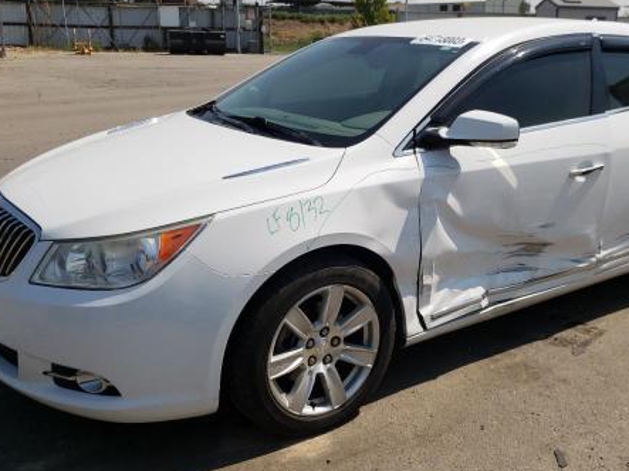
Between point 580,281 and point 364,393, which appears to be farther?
point 580,281

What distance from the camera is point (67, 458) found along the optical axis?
9.93ft

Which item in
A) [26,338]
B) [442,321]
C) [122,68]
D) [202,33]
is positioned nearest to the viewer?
[26,338]

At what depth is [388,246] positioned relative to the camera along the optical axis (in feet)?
10.3

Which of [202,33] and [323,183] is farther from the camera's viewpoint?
[202,33]

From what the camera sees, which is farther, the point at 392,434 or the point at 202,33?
the point at 202,33

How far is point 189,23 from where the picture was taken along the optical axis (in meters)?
47.6

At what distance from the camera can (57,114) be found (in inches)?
517

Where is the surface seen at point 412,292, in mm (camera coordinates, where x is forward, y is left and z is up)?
(3298, -427, -250)

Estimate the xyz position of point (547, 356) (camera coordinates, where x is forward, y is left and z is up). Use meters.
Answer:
(3.87, -1.21, -0.63)

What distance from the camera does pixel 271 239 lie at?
284cm

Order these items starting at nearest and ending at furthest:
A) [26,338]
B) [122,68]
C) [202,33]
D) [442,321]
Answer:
[26,338]
[442,321]
[122,68]
[202,33]

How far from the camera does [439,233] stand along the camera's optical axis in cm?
331

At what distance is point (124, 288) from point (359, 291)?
939 mm

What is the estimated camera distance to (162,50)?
4597cm

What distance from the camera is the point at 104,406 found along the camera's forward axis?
2797mm

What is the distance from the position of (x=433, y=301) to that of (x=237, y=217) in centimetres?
105

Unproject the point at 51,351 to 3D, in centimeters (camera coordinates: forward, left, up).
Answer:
(277, 93, -41)

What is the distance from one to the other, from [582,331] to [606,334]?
0.13 metres

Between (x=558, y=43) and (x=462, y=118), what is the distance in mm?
1009

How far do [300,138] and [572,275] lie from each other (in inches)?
64.5

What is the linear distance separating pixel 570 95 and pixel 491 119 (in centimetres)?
88

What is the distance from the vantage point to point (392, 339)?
3.27 meters
